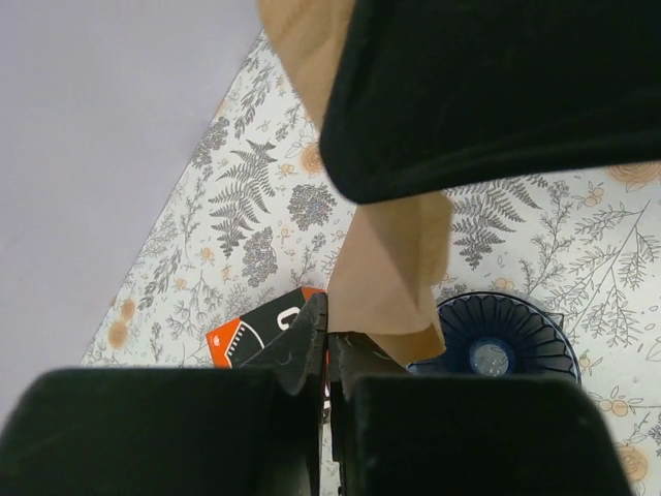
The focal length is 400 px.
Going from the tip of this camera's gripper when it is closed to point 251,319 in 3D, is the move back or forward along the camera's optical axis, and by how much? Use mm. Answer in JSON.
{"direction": "forward", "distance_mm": 269}

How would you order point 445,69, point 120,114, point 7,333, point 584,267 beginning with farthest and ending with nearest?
point 7,333 > point 120,114 > point 584,267 > point 445,69

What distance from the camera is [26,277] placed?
0.478 m

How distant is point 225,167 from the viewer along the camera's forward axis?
53.9cm

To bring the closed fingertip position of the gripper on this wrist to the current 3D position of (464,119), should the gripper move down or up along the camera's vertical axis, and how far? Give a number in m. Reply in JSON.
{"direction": "up", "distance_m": 0.036}

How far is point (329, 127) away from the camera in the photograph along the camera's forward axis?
60 millimetres

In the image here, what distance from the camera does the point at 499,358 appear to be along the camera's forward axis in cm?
29.5

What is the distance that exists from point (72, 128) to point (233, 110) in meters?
0.196

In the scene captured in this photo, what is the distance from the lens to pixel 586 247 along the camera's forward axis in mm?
353

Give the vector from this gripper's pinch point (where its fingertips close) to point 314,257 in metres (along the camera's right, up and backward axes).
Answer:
(-0.018, 0.012, -0.316)

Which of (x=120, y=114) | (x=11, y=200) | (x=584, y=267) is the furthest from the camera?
(x=120, y=114)

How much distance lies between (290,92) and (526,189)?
307 millimetres

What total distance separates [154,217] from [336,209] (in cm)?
28.5

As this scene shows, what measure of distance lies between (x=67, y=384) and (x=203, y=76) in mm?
564

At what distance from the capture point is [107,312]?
598 millimetres

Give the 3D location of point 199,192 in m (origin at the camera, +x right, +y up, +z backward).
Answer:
(-0.182, 0.081, -0.553)

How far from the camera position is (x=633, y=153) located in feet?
0.134

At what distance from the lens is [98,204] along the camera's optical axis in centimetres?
50.1

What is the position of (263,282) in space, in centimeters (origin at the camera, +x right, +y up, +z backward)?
(-8.2, -3.7, -48.9)

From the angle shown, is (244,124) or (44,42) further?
(244,124)

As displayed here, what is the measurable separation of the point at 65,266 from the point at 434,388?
58.7cm

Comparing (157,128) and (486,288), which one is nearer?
(486,288)

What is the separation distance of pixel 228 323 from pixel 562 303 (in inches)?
12.82

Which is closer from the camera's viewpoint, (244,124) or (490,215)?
(490,215)

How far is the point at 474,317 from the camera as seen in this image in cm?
26.5

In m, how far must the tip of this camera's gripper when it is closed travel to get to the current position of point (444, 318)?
0.133

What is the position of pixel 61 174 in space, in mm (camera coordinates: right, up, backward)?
(-304, 87, -448)
